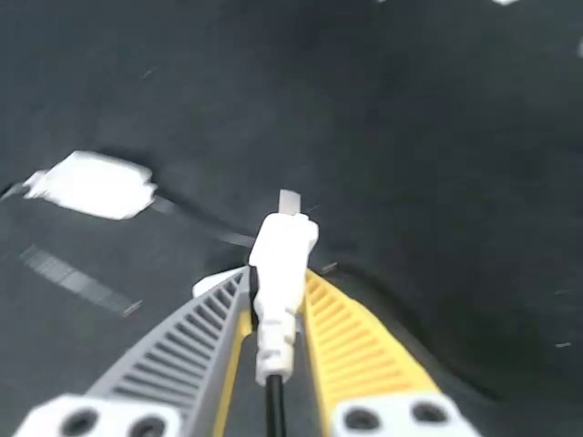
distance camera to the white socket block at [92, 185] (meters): 0.253
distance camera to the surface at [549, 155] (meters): 0.218
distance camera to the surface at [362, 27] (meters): 0.230
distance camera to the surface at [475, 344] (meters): 0.236
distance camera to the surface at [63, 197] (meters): 0.283
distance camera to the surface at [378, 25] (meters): 0.228
